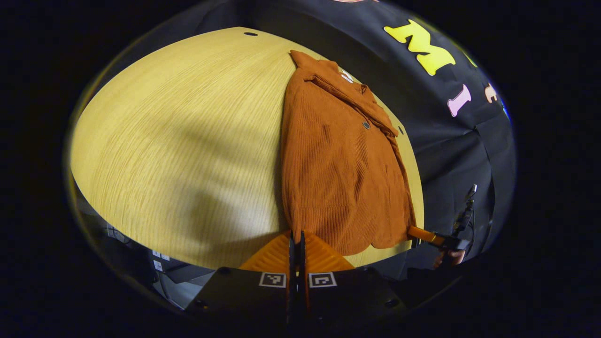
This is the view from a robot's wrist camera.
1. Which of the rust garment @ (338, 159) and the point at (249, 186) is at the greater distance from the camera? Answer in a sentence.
From the camera's viewpoint, the farther of the rust garment @ (338, 159) and the point at (249, 186) is the rust garment @ (338, 159).
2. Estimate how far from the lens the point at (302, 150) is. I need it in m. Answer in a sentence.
The camera is separated from the point at (302, 150) by 0.19 m.
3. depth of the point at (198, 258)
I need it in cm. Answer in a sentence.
Looking through the camera, the point at (198, 258) is about 9 cm away.
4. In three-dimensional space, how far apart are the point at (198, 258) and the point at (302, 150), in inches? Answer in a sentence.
The distance from the point at (198, 258) to the point at (302, 150) is 7 in.
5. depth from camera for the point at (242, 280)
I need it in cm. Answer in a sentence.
Looking through the camera, the point at (242, 280) is about 6 cm away.
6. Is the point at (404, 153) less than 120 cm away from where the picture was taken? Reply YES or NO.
YES
